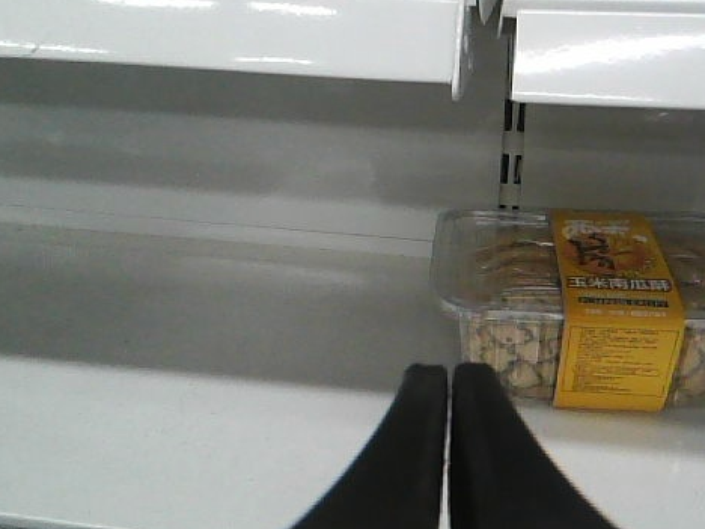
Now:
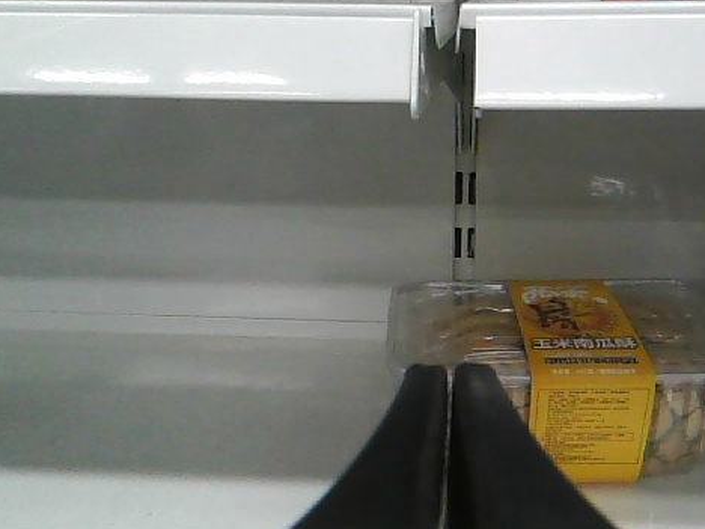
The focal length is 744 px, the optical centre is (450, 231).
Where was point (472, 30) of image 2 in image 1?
[513, 19]
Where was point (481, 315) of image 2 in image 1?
[522, 248]
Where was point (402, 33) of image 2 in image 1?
[447, 15]
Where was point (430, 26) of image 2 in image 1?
[474, 4]
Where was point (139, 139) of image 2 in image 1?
hidden
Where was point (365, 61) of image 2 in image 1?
[411, 41]
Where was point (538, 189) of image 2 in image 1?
[587, 119]
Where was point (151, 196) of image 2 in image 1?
[211, 111]
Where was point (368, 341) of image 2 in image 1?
[416, 258]
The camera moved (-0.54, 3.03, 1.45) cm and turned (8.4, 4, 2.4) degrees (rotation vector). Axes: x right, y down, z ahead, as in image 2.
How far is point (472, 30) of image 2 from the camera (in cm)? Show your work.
Match in image 1: (513, 19)
Lens distortion: small
Without the rotation = (513, 19) rotated by (-8.4, -4, -2.4) degrees = (453, 132)
Shift in y = 132 - 30 = 102 px
Pixels from centre = 132 - 231 = -99 px
Depth = (focal length * move down - pixels from centre * move ahead) / shift = (744 * 3.03 - (-99) * 1.45) / 102 = (2254.32 - (-143.55)) / 102 = 2397.87 / 102 = 23.5 cm
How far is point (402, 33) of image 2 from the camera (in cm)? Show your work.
Match in image 1: (447, 15)
Lens distortion: small
Without the rotation = (447, 15) rotated by (-8.4, -4, -2.4) degrees = (389, 130)
Shift in y = 130 - 33 = 97 px
Pixels from centre = 130 - 231 = -101 px
Depth = (focal length * move down - pixels from centre * move ahead) / shift = (744 * 3.03 - (-101) * 1.45) / 97 = (2254.32 - (-146.45)) / 97 = 2400.77 / 97 = 24.8 cm
